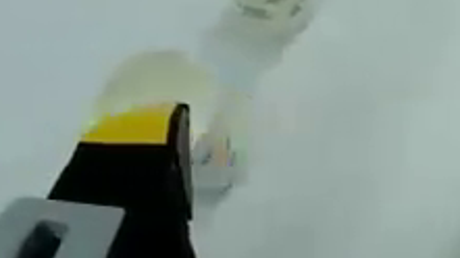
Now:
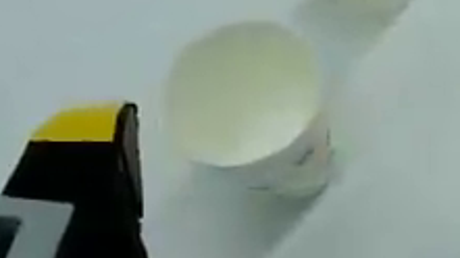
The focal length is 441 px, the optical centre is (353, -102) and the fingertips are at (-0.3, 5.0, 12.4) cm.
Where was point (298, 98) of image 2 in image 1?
[201, 116]
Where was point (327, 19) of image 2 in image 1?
[234, 41]
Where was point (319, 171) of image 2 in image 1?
[221, 172]
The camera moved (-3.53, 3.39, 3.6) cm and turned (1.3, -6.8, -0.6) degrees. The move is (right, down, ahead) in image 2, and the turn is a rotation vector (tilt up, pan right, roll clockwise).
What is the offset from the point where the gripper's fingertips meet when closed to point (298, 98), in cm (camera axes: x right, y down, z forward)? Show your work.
In image 1: (201, 116)
Lens distortion: too large to triangulate
Depth by eye ~ 16.0 cm
Right of the camera ~ -2.1 cm
Down from the camera ~ 7.9 cm
From the fingertips = (right, down, depth) - fingertips = (-2.1, 7.9, 16.0) - (-0.3, 5.0, 12.4) = (-1.8, 2.9, 3.6) cm
Between the fingers? no
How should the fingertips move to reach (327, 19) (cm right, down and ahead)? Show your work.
In image 1: (234, 41)
Lens distortion: too large to triangulate
Depth by eye ~ 29.6 cm
Right of the camera ~ -1.8 cm
Down from the camera ~ 8.4 cm
From the fingertips = (right, down, depth) - fingertips = (-1.8, 8.4, 29.6) - (-0.3, 5.0, 12.4) = (-1.5, 3.4, 17.2) cm
Between the fingers? no
